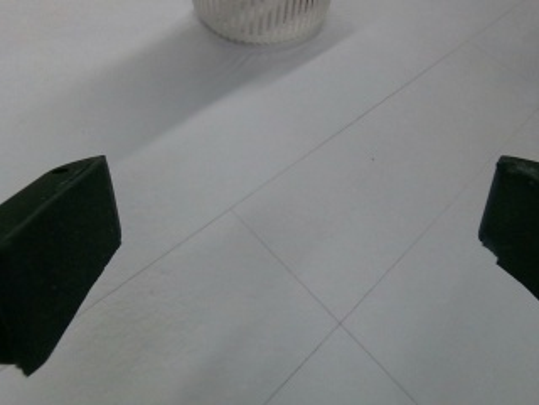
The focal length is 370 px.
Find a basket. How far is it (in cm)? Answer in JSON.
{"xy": [261, 19], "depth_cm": 28.8}
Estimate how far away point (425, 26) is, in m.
0.36
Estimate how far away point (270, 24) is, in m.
0.29
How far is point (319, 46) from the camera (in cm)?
32.5
